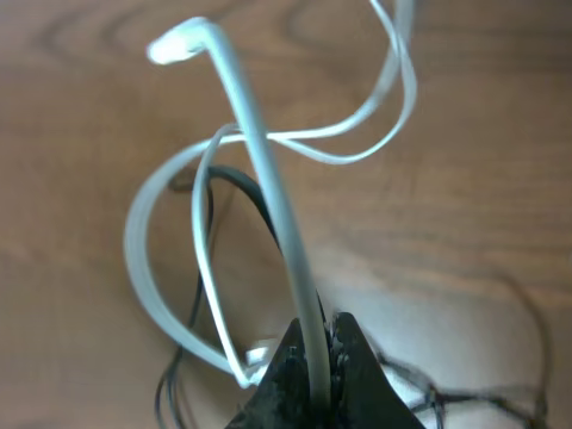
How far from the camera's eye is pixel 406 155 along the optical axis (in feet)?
1.098

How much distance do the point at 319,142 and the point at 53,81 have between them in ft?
1.068

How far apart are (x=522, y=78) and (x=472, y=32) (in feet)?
0.185

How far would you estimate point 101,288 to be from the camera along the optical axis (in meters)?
0.444

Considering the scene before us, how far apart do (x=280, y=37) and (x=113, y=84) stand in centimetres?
19.4

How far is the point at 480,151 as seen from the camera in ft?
1.034

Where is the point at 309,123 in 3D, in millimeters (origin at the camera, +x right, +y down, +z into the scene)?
(22, -86, 362)

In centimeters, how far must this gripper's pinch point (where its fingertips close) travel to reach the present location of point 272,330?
29.7

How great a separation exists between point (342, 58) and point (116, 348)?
38.7 cm

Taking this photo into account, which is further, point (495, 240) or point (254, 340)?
point (254, 340)

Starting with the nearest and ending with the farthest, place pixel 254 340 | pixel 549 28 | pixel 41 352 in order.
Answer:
pixel 549 28
pixel 254 340
pixel 41 352

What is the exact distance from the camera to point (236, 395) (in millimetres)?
394

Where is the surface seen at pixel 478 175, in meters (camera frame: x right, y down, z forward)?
(0.163, -0.033, 0.316)

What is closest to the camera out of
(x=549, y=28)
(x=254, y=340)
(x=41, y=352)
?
(x=549, y=28)

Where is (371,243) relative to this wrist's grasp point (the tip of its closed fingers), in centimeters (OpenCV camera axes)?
(7.1, -0.8, 25.3)

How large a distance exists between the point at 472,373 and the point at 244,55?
1.180 feet

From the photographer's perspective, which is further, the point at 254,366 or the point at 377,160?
the point at 254,366

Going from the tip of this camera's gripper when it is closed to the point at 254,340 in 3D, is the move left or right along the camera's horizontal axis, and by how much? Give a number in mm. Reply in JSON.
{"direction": "left", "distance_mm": 37}

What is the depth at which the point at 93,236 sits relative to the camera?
1.462 ft

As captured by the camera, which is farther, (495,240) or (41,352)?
(41,352)

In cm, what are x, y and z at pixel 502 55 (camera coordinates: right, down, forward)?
(18.0, -13.2, 30.7)

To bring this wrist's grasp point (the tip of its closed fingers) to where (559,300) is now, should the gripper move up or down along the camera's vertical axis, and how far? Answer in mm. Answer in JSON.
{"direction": "down", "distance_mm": 36}

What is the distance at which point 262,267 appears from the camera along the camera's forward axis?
1.251ft

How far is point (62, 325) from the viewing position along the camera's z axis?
1.518 ft

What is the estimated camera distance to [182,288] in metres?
0.411

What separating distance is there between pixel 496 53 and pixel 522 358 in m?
0.256

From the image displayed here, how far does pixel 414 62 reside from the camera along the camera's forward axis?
1.081ft
